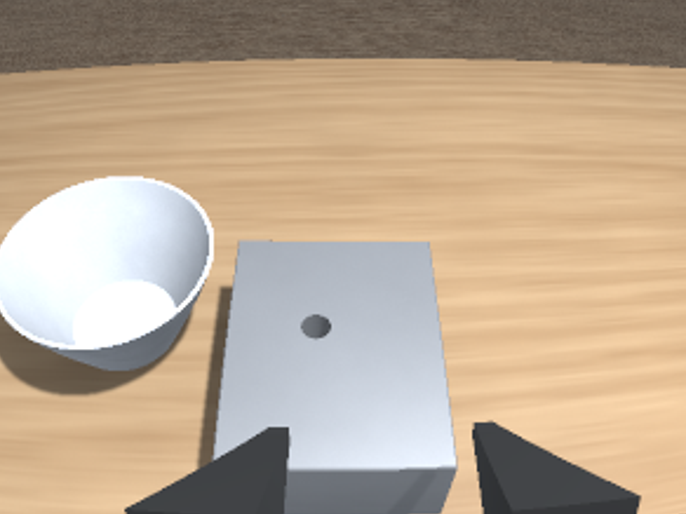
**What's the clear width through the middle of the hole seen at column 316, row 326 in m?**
roughly 0.010 m

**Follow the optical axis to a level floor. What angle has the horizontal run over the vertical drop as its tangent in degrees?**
roughly 43 deg

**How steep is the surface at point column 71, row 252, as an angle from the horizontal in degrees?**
roughly 64 deg

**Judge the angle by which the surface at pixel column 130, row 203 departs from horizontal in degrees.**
roughly 67 deg

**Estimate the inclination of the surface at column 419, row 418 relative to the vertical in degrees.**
roughly 90 deg

